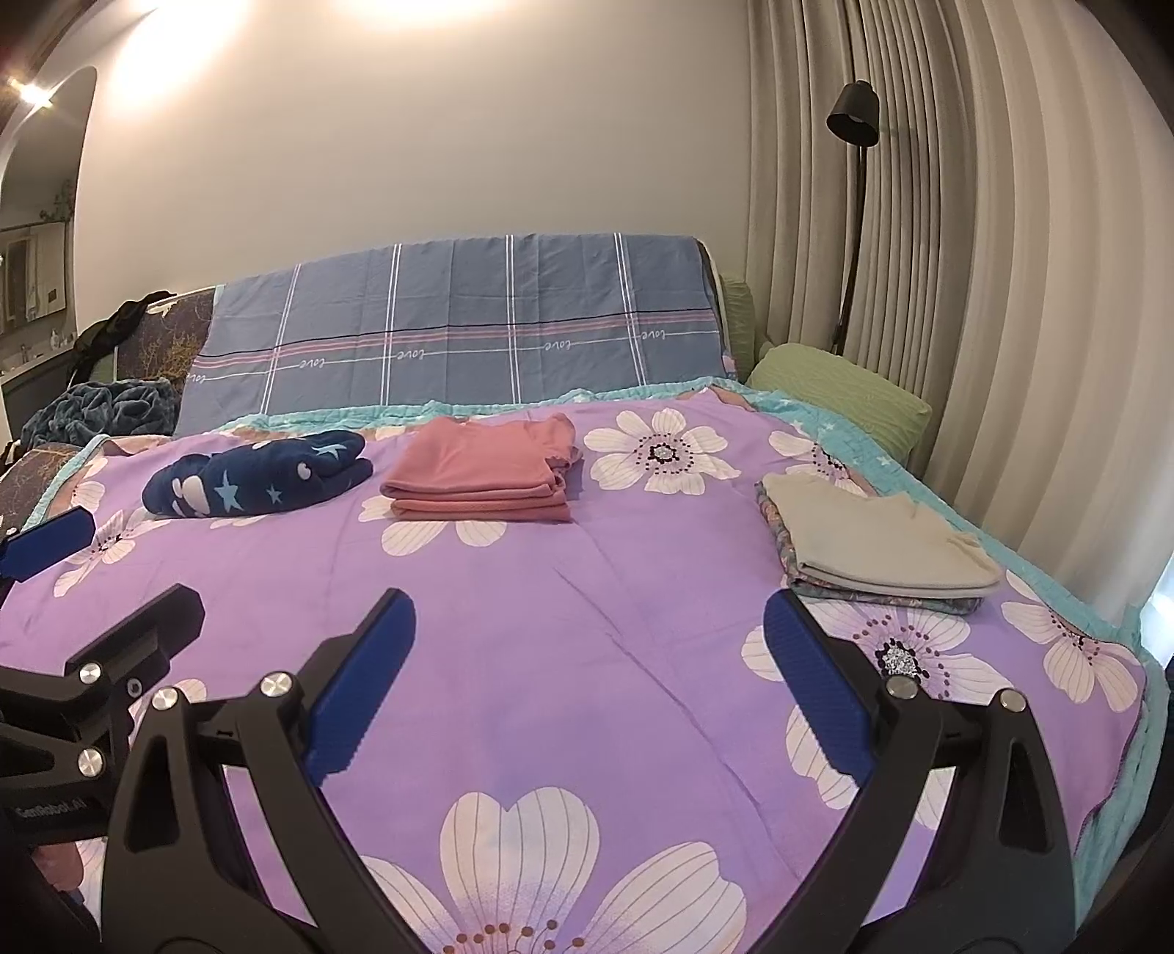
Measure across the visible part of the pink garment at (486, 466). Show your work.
Actual size ≈ 21.3 cm
Edges: (395, 466), (568, 467)
Apparent size = √((568 - 395)² + (467 - 466)²) = 173 px
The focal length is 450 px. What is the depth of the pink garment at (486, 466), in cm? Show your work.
Distance from the camera = focal length × actual size / apparent size = 450 × 21.3 / 173 = 55.4 cm
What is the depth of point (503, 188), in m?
1.168
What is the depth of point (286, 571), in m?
0.362
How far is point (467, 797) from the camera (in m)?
0.201
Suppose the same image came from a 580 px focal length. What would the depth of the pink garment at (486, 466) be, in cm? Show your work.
Distance from the camera = focal length × actual size / apparent size = 580 × 21.3 / 173 = 71.4 cm
